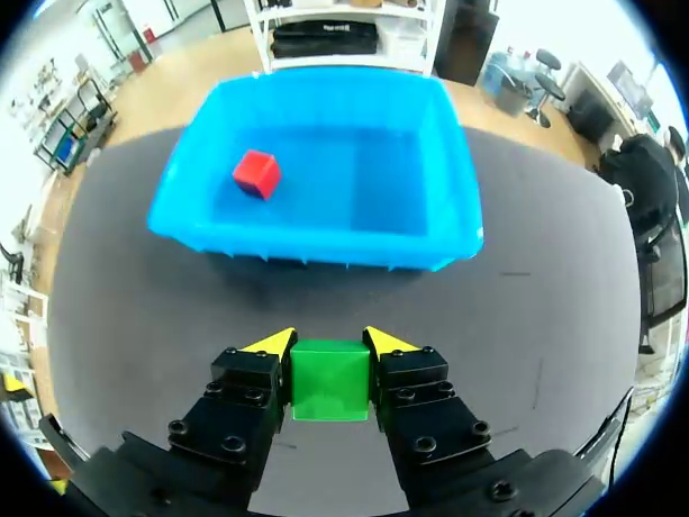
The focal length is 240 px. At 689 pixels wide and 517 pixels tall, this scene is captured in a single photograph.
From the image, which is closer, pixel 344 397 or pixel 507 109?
pixel 344 397

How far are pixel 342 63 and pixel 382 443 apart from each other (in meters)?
1.749

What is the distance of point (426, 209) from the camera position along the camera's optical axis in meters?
0.200

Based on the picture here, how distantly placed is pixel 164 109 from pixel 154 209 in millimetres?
2124

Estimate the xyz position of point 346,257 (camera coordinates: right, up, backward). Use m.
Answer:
(0.002, 0.000, -0.172)

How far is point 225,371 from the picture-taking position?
0.069 meters

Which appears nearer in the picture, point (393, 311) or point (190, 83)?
point (393, 311)

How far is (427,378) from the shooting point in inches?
2.89

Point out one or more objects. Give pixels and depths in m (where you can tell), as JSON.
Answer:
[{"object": "open blue plastic box", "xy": [452, 225], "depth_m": 0.146}, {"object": "small green cube", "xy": [329, 379], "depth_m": 0.088}, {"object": "dark table", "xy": [574, 354]}, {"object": "small red cube", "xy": [257, 173], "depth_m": 0.182}]

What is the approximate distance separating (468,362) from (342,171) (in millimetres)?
207

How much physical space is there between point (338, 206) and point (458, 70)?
1.813 metres

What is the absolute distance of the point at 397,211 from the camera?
0.203m

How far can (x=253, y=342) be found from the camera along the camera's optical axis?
180 mm

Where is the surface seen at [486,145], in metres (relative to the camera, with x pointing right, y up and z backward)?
(0.173, 0.134, -0.227)

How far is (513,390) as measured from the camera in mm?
157

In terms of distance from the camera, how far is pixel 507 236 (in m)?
0.197

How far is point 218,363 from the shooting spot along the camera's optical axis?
72 mm

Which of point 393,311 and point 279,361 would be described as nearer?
point 279,361
